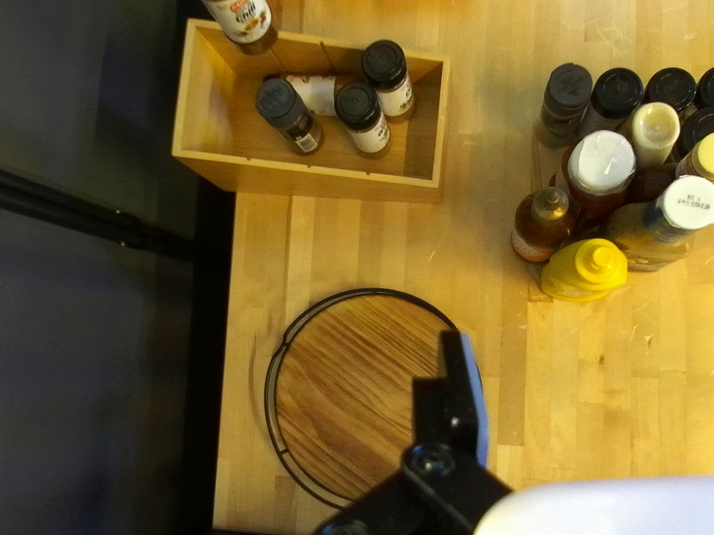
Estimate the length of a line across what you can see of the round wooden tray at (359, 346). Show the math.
Actual span ≈ 24.1 cm
Edge pixels: (304, 488), (387, 289)
Span in the image = √((387 − 304)² + (488 − 289)²) = 216 px
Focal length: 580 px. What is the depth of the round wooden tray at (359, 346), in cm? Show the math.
Distance from the camera = focal length × actual span ÷ span in the image = 580 × 24.1 ÷ 216 = 64.7 cm
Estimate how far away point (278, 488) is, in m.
0.680
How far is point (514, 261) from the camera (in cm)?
66.3
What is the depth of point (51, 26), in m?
0.631
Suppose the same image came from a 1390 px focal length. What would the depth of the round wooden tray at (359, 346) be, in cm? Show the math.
Distance from the camera = focal length × actual span ÷ span in the image = 1390 × 24.1 ÷ 216 = 155.1 cm
